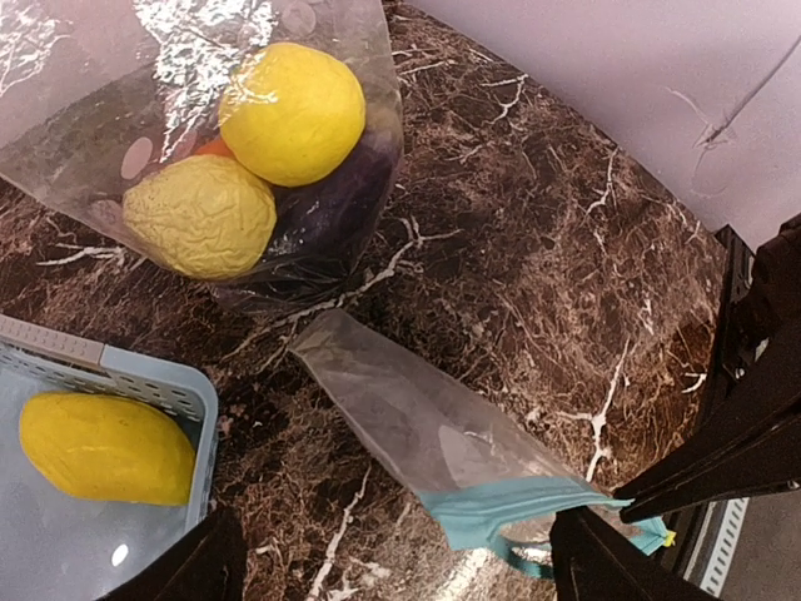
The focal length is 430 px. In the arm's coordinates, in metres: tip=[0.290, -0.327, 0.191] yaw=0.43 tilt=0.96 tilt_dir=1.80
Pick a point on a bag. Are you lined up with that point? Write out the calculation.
Bag: pixel (204, 113)
Going straight down, the gripper lands at: (321, 524)
Gap right in the image ≈ -0.074 m
Gap up in the image ≈ 0.138 m
Image right, in the arm's axes = (cos(yaw), sin(yaw)) = (cos(0.43), sin(0.43)) = (0.909, 0.417)
Image up, in the arm's axes = (-sin(yaw), cos(yaw)) = (-0.417, 0.909)
Move = gap right × image right + gap up × image up = -0.074 × (0.909, 0.417) + 0.138 × (-0.417, 0.909) = (-0.125, 0.095) m
New position = tip + move = (0.290, -0.327) + (-0.125, 0.095) = (0.165, -0.232) m
Distance to move = √((-0.125)² + 0.095²) = 0.157 m
Lined up (within 0.02 m)? 0.157 ≥ 0.02, so no
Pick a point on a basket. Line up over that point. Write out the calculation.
Basket: pixel (68, 547)
Going straight down, the gripper lands at: (321, 524)
Gap right in the image ≈ -0.165 m
Gap up in the image ≈ -0.039 m
Image right, in the arm's axes = (cos(yaw), sin(yaw)) = (cos(0.43), sin(0.43)) = (0.909, 0.417)
Image up, in the arm's axes = (-sin(yaw), cos(yaw)) = (-0.417, 0.909)
Move = gap right × image right + gap up × image up = -0.165 × (0.909, 0.417) + (-0.039) × (-0.417, 0.909) = (-0.134, -0.104) m
New position = tip + move = (0.290, -0.327) + (-0.134, -0.104) = (0.156, -0.431) m
Distance to move = √((-0.134)² + (-0.104)²) = 0.170 m
Lined up before moving (within 0.02 m)? 0.170 ≥ 0.02, so no
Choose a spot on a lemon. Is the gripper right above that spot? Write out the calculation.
Lemon: pixel (293, 109)
Going straight down, the gripper lands at: (321, 524)
Gap right in the image ≈ -0.042 m
Gap up in the image ≈ 0.168 m
Image right, in the arm's axes = (cos(yaw), sin(yaw)) = (cos(0.43), sin(0.43)) = (0.909, 0.417)
Image up, in the arm's axes = (-sin(yaw), cos(yaw)) = (-0.417, 0.909)
Move = gap right × image right + gap up × image up = -0.042 × (0.909, 0.417) + 0.168 × (-0.417, 0.909) = (-0.108, 0.135) m
New position = tip + move = (0.290, -0.327) + (-0.108, 0.135) = (0.182, -0.192) m
Distance to move = √((-0.108)² + 0.135²) = 0.173 m
Lined up (within 0.02 m)? 0.173 ≥ 0.02, so no
